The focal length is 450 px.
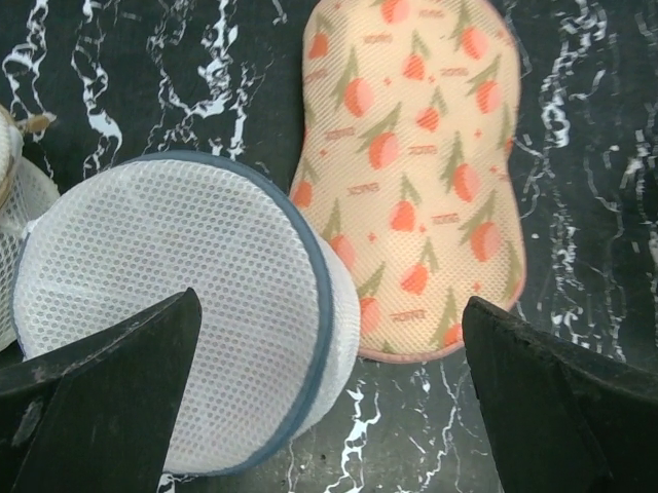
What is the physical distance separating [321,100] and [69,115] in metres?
0.192

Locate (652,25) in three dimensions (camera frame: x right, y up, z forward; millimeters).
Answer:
(329, 225, 443)

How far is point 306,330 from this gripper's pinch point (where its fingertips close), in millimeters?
52

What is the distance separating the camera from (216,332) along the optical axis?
20.9 centimetres

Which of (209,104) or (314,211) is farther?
(209,104)

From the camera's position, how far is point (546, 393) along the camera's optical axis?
88 mm

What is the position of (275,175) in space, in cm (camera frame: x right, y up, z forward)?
(-4.3, 5.7, 35.5)

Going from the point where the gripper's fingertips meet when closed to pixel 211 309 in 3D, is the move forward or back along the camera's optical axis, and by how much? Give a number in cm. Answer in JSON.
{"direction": "forward", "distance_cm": 6.1}

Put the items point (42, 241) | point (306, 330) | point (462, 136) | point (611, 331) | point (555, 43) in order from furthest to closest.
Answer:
1. point (555, 43)
2. point (611, 331)
3. point (462, 136)
4. point (42, 241)
5. point (306, 330)

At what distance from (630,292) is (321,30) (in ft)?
1.144

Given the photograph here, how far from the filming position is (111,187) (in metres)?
0.217

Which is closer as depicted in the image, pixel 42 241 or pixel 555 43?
pixel 42 241

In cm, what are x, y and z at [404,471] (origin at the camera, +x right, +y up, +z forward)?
(5.8, -17.2, 33.5)

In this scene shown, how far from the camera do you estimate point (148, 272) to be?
21.9 cm

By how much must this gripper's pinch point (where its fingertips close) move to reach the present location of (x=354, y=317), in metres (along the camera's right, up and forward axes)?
(0.017, -0.026, 0.138)

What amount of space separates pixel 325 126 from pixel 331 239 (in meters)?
0.086

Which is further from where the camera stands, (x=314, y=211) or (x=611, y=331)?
(x=611, y=331)

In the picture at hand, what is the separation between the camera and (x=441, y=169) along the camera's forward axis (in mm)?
325

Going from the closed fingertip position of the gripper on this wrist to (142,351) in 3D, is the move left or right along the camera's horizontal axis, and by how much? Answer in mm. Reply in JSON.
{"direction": "left", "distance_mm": 45}

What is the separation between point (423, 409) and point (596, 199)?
248 millimetres

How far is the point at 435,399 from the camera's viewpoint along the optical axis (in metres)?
0.348

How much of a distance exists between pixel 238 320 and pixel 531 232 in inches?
11.24

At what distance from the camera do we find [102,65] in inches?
13.73

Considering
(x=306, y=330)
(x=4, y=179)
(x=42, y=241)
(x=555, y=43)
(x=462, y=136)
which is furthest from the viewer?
(x=555, y=43)

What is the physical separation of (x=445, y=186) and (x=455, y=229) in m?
0.033

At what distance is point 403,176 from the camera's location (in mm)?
318

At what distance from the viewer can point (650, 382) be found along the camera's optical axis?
0.077 m
